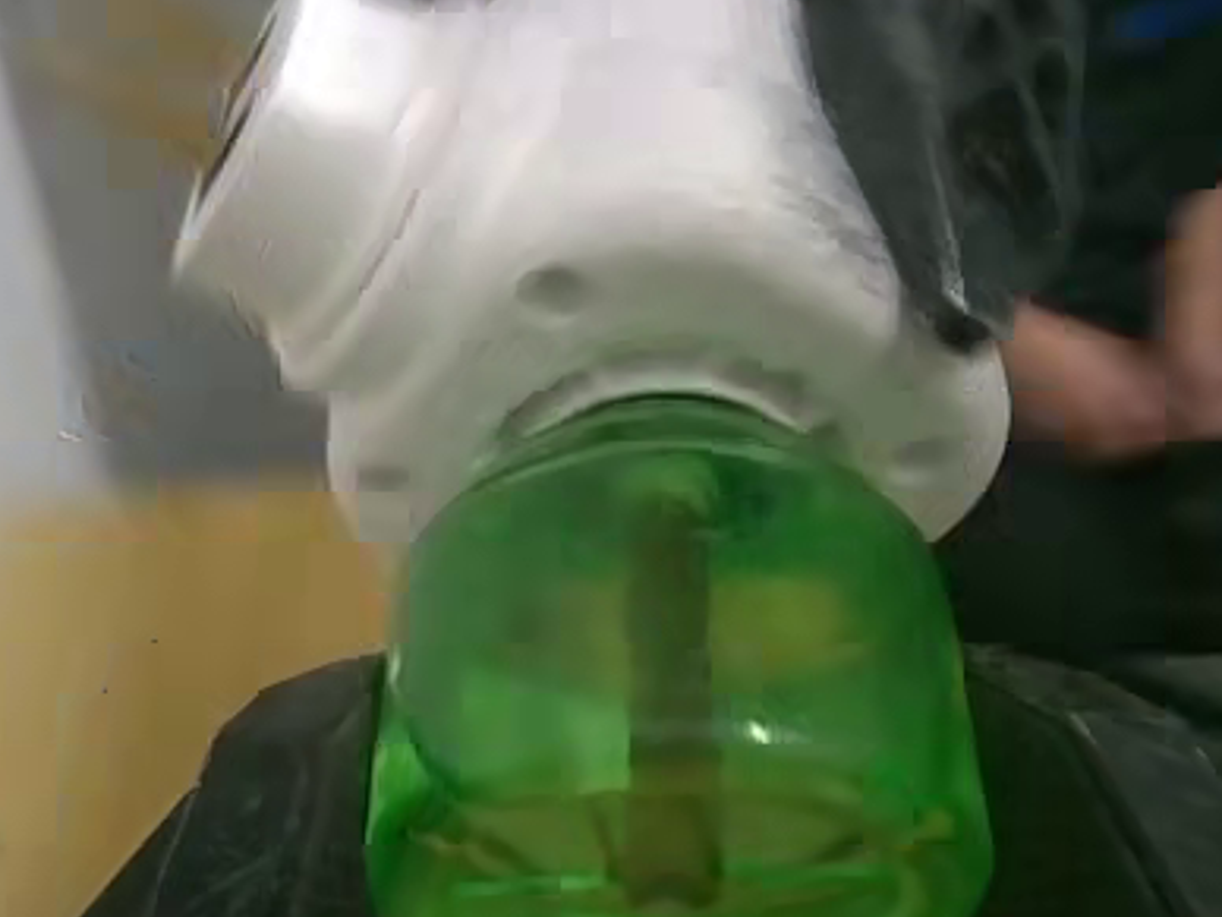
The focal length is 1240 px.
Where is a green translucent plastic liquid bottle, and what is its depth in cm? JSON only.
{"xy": [675, 783], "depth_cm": 7.4}
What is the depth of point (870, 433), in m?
0.096
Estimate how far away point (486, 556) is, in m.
0.086
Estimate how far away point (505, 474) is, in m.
0.086
